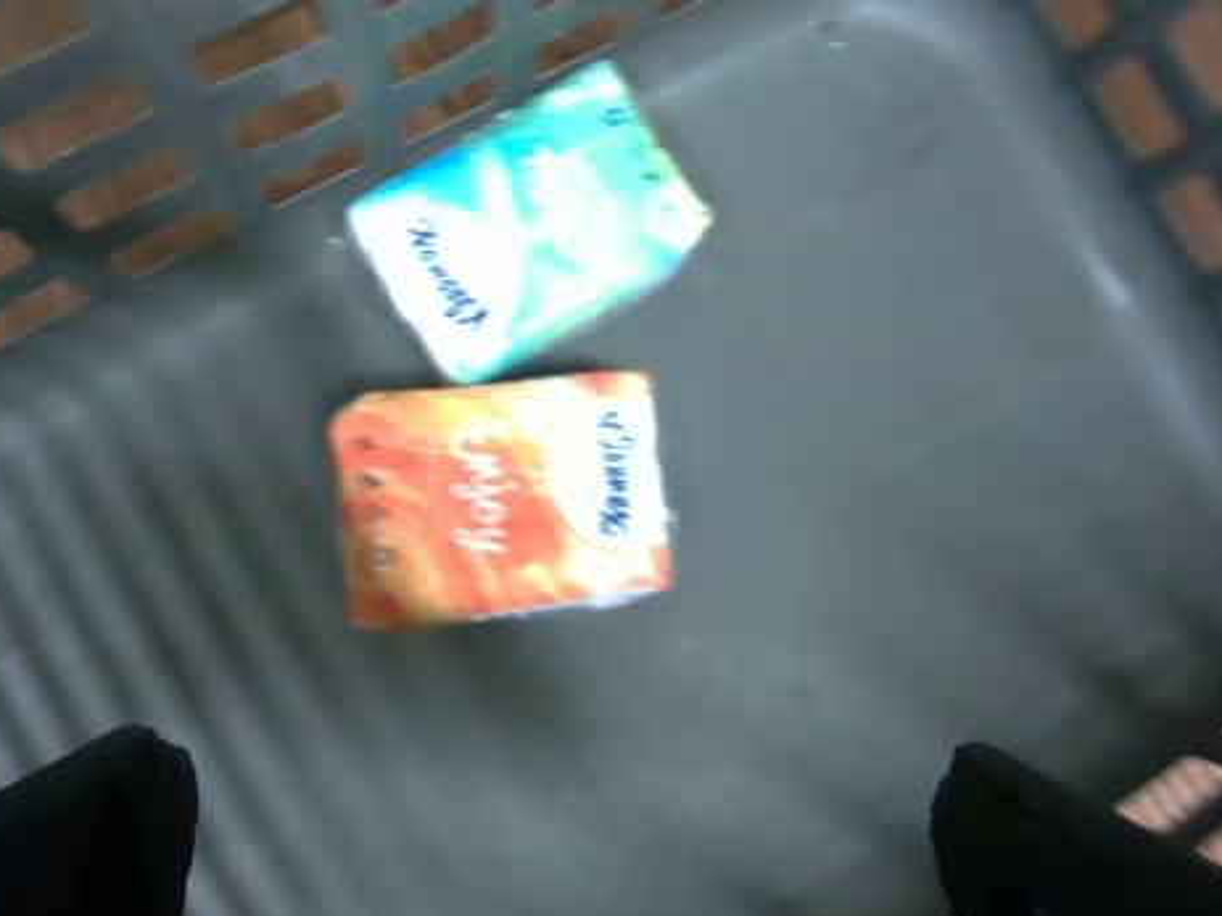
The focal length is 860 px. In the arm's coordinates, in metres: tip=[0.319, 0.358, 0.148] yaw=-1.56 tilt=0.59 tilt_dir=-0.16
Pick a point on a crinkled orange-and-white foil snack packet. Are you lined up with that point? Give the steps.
Crinkled orange-and-white foil snack packet: pixel (497, 476)
Spot straight below the gripper: (496, 667)
Gap right in the image ≈ -0.002 m
Gap up in the image ≈ 0.045 m
Image right, in the arm's axes = (cos(yaw), sin(yaw)) = (cos(-1.56), sin(-1.56)) = (0.011, -1.000)
Image up, in the arm's axes = (-sin(yaw), cos(yaw)) = (1.000, 0.011)
Move = gap right × image right + gap up × image up = -0.002 × (0.011, -1.000) + 0.045 × (1.000, 0.011) = (0.045, 0.002) m
Target = tip + move = (0.319, 0.358) + (0.045, 0.002) = (0.364, 0.360) m
Length of the move = √(0.045² + 0.002²) = 0.045 m
Lined up (within 0.02 m)? 0.045 ≥ 0.02, so no
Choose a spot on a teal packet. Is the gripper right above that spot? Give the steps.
Teal packet: pixel (529, 228)
Spot straight below the gripper: (496, 667)
Gap right in the image ≈ 0.004 m
Gap up in the image ≈ 0.103 m
Image right, in the arm's axes = (cos(yaw), sin(yaw)) = (cos(-1.56), sin(-1.56)) = (0.011, -1.000)
Image up, in the arm's axes = (-sin(yaw), cos(yaw)) = (1.000, 0.011)
Move = gap right × image right + gap up × image up = 0.004 × (0.011, -1.000) + 0.103 × (1.000, 0.011) = (0.103, -0.003) m
Target = tip + move = (0.319, 0.358) + (0.103, -0.003) = (0.422, 0.355) m
Length of the move = √(0.103² + (-0.003)²) = 0.103 m
Lined up (within 0.02 m)? 0.103 ≥ 0.02, so no
